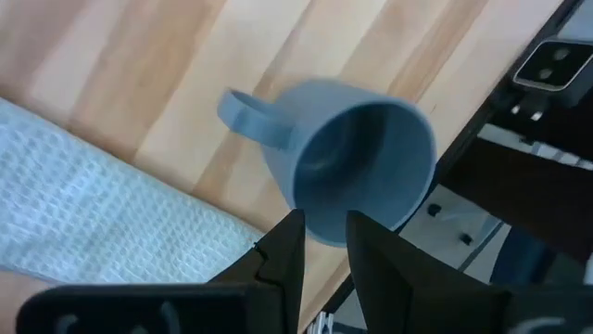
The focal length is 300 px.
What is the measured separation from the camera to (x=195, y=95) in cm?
19.8

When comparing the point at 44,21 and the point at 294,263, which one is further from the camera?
the point at 44,21

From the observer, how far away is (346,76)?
0.226 metres

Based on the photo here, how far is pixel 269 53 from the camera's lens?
0.202 m

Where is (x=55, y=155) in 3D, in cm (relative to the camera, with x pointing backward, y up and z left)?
(-17.4, 0.9, 14.3)

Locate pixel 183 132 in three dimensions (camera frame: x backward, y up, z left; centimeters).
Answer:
(-20.5, 2.6, 7.9)

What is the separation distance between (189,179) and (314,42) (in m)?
0.133

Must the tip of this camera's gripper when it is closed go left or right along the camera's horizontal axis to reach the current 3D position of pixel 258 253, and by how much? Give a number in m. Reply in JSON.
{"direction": "left", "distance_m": 0.020}

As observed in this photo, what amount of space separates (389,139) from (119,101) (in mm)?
170

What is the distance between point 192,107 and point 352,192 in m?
0.122

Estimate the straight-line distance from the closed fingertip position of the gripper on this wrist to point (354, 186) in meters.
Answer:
0.103

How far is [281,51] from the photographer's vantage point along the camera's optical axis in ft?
0.669

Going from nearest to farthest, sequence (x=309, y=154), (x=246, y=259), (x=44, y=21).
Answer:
(x=246, y=259) < (x=44, y=21) < (x=309, y=154)

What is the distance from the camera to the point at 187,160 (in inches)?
8.40

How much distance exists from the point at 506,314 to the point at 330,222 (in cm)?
14.7

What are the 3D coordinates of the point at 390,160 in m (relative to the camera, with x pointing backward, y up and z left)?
(-0.192, 0.007, -0.058)

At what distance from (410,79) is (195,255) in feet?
0.729

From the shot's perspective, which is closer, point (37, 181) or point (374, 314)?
point (374, 314)

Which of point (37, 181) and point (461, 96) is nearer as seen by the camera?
point (37, 181)

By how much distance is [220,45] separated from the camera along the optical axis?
190mm

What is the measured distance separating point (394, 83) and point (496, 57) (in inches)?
4.15

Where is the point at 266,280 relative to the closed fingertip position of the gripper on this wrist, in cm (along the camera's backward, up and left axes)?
(5.1, -0.3, 1.7)

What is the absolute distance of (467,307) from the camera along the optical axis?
0.041 metres

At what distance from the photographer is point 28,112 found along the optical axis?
0.542 ft

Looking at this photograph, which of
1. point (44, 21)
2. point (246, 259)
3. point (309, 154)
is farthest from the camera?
point (309, 154)

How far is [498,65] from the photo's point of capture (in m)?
0.269

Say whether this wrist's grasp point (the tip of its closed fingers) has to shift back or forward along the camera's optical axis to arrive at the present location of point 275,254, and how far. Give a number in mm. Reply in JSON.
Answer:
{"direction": "back", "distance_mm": 39}
